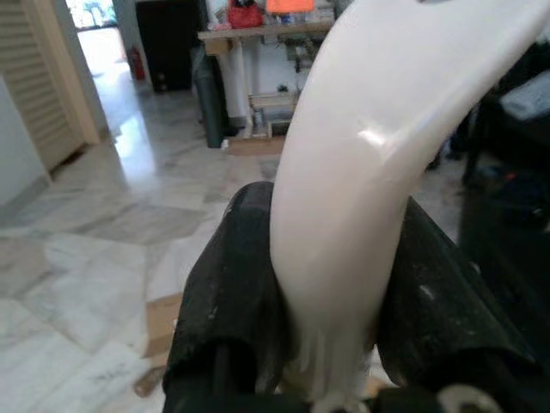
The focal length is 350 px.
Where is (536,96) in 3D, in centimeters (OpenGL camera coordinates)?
(84.2, 33.7, -111.5)

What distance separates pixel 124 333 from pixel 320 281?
3.841 feet

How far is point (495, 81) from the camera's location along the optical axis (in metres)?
0.071

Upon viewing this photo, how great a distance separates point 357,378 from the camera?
0.071 meters

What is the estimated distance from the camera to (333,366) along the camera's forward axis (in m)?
0.065

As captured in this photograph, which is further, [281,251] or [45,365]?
[45,365]

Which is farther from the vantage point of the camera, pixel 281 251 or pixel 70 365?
pixel 70 365

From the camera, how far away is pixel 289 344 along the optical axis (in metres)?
0.062

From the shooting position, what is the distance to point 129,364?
3.184 ft

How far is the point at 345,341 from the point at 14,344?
134.3 centimetres

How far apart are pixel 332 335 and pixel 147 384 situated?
100.1cm

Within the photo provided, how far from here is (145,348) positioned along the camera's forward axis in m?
1.008

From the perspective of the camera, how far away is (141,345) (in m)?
1.018

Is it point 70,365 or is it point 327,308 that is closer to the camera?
point 327,308

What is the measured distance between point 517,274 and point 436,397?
97.3 cm

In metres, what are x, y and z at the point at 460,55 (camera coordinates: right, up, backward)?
(0.036, 0.028, -0.066)

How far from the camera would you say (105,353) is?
1.005m

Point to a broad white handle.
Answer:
(377, 146)
